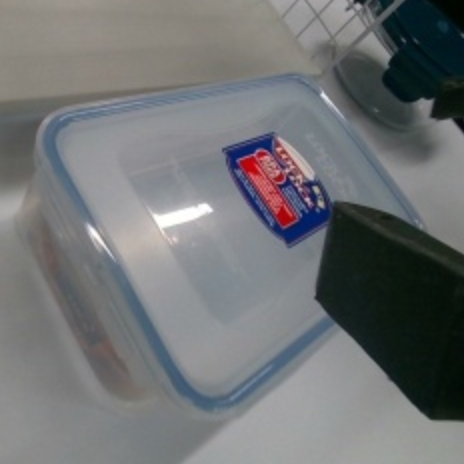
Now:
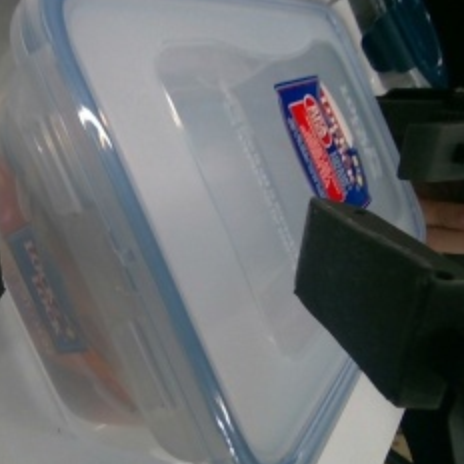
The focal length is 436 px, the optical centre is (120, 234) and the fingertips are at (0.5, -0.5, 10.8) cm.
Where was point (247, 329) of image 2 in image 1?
[184, 304]
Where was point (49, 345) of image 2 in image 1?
[84, 341]
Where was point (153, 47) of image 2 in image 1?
[117, 147]
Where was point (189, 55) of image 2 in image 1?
[146, 146]
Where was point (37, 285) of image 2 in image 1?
[71, 301]
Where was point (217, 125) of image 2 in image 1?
[165, 185]
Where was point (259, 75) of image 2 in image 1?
[208, 144]
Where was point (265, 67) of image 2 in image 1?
[216, 137]
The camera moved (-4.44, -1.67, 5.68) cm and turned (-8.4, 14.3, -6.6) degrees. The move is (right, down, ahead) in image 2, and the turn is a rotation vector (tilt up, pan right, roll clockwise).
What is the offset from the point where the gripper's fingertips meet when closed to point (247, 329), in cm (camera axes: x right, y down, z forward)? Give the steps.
Match in image 1: (184, 304)
Lens distortion: small
Without the rotation = (184, 304) rotated by (8.4, -14.3, 6.6) degrees = (70, 240)
Disparity in x = 70 - 247 = -177 px
Pixels from centre = 70 - 120 = -50 px
Depth = (focal length × move right - pixels from centre × move ahead) / disparity = (436 × (-4.44) - (-50) × 5.68) / (-177) = (-1935.84 - (-284)) / (-177) = -1651.84 / (-177) = 9.3 cm
Right of the camera = (x - centre x) × depth / focal length = (247 - 120) × 9.3 / 436 = 2.7 cm
Down from the camera = (y - centre y) × depth / focal length = (329 - 234) × 9.3 / 436 = 2.0 cm
From the fingertips = (right, down, depth) - fingertips = (2.7, 2.0, 9.3) - (0.5, -0.5, 10.8) = (2.2, 2.5, -1.5) cm
Is that point where the fingertips would close? no
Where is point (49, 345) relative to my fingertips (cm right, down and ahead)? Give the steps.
Match in image 1: (84, 341)
Lens distortion: small
Without the rotation = (84, 341) rotated by (8.4, -14.3, 6.6) degrees = (-37, 268)
Disparity in x = -37 - 49 = -86 px
Pixels from centre = -37 - 120 = -157 px
Depth = (focal length × move right - pixels from centre × move ahead) / disparity = (436 × (-4.44) - (-157) × 5.68) / (-86) = (-1935.84 - (-891.76)) / (-86) = -1044.08 / (-86) = 12.1 cm
Right of the camera = (x - centre x) × depth / focal length = (49 - 120) × 12.1 / 436 = -2.0 cm
Down from the camera = (y - centre y) × depth / focal length = (345 - 234) × 12.1 / 436 = 3.1 cm
From the fingertips = (right, down, depth) - fingertips = (-2.0, 3.1, 12.1) - (0.5, -0.5, 10.8) = (-2.5, 3.6, 1.3) cm
Is that point where the fingertips would close? no
